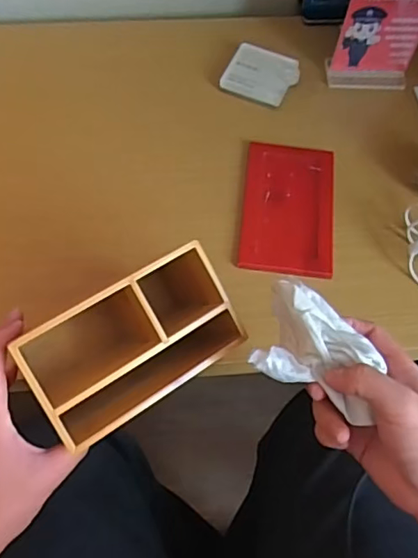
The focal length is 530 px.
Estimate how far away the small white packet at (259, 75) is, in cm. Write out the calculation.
Edges: (230, 60), (297, 83)
Actual size ≈ 8.7 cm
Apparent size = √((297 - 230)² + (83 - 60)²) = 71 px
Depth = focal length × actual size / apparent size = 530 × 8.7 / 71 = 64.9 cm
